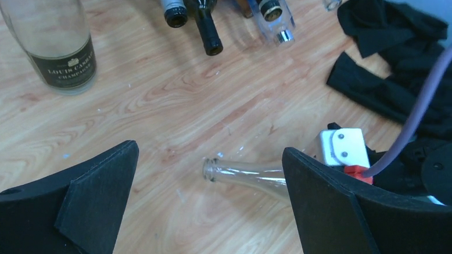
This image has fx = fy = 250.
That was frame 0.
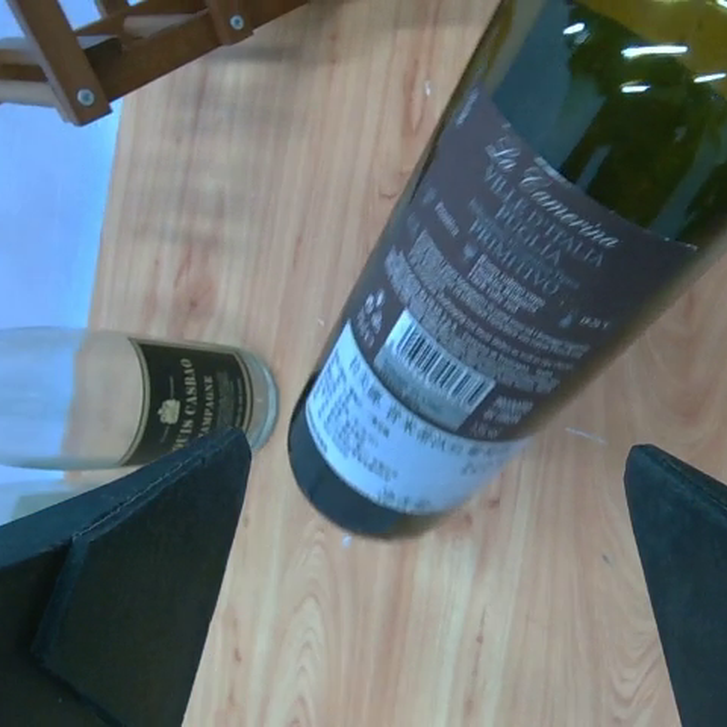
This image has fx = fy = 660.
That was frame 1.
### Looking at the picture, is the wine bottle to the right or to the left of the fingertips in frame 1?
right

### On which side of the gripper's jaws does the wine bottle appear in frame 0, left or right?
left

